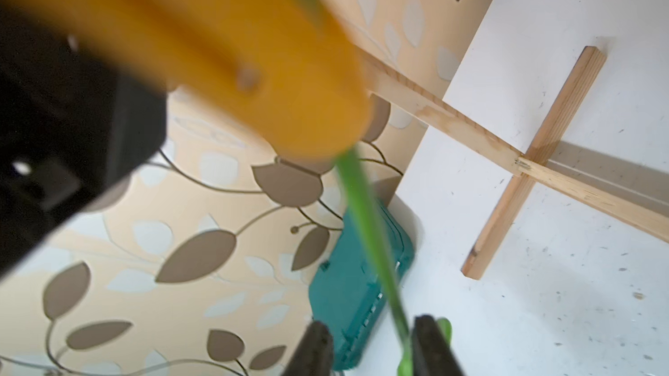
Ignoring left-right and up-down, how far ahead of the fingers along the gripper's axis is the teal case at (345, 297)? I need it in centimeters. around 30.2 cm
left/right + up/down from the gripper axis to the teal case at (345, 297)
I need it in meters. left by 0.037 m / down by 0.324 m
